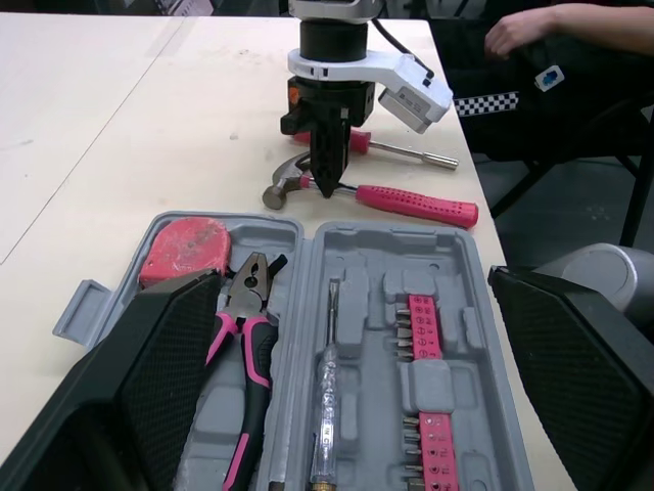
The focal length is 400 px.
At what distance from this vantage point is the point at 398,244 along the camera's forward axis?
29.5 cm

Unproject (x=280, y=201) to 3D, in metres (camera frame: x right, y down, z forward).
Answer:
(-0.037, -0.037, 0.332)

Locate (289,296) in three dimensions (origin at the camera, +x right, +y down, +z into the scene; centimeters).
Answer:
(-2.3, 3.2, 25.8)

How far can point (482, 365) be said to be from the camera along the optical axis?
232mm

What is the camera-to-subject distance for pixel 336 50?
0.881 ft

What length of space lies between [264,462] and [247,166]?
258mm

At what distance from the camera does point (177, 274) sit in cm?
26.7

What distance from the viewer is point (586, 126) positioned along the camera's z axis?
2.809 ft

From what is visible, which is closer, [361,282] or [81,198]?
[361,282]

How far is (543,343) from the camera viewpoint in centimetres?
7.8

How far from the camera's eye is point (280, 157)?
0.384m

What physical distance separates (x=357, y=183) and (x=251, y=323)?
0.557 ft

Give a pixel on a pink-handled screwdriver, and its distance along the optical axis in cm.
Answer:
(403, 151), 38.1 cm

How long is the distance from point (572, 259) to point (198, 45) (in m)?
0.557

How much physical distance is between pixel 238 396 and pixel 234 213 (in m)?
0.140

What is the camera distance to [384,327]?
250 mm

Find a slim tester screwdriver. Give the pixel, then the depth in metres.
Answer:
(328,410), 0.210 metres

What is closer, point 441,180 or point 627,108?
point 441,180

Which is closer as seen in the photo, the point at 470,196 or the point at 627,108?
the point at 470,196
